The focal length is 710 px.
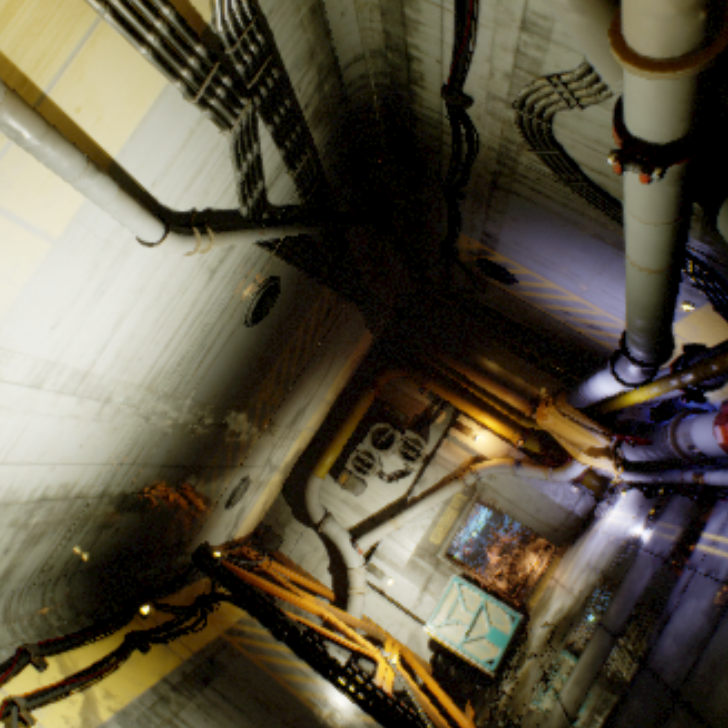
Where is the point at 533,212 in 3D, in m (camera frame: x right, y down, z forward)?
(2.36, -2.20, 10.26)

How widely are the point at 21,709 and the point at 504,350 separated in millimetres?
15829

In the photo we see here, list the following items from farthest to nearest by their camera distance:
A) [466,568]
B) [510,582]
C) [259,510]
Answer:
[510,582], [466,568], [259,510]

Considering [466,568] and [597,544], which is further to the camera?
[466,568]

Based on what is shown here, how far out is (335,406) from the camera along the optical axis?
20927 millimetres

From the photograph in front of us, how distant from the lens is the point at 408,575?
779 inches

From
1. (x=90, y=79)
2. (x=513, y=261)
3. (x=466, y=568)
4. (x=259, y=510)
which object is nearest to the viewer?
(x=90, y=79)

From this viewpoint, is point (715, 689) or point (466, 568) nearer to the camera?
point (715, 689)

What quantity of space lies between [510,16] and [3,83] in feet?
14.8

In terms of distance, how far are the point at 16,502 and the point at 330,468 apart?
13.8 m

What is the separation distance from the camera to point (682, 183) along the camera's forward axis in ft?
17.3

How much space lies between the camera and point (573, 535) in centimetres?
1960

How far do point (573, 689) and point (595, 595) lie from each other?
2312 millimetres

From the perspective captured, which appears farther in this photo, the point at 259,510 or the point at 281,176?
the point at 259,510

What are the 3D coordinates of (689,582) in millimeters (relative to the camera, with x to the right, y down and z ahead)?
(4583, 3054, 11043)

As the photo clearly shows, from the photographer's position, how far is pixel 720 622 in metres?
9.48

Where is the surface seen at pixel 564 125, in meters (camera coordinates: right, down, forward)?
(2.10, -2.57, 7.61)

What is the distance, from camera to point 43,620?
356 inches

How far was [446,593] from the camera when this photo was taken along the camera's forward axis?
19.4 meters

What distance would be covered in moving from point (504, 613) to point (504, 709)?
2.93m

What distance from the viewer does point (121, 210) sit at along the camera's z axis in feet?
18.0

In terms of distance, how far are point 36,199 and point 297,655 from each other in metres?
11.2

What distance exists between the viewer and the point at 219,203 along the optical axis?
7500 mm
